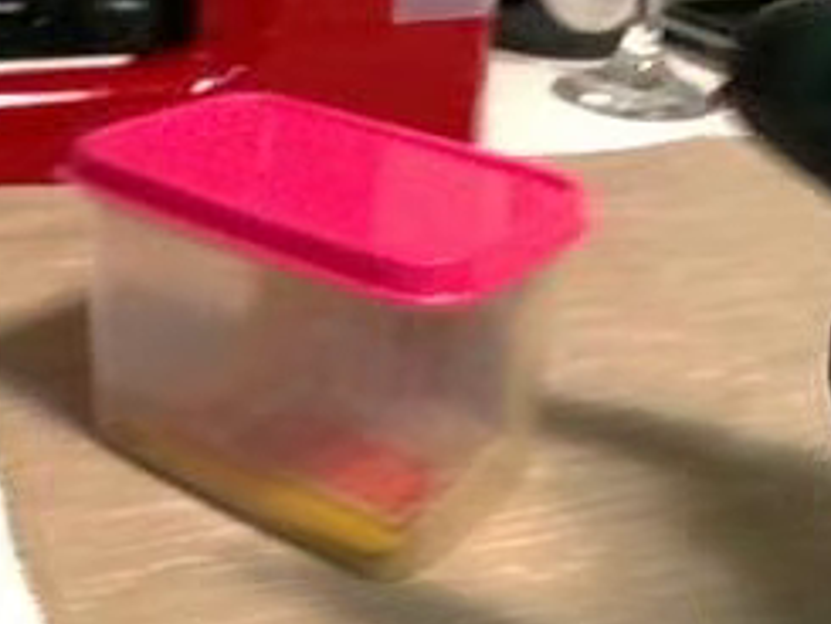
**teleop here, will the container at pixel column 320, row 327 fit between the pads at 5in open? Answer yes or no.**
Yes

**What's the depth to the container at pixel column 320, row 327, in inches? Roughly is fine.**
Estimated at 10in.

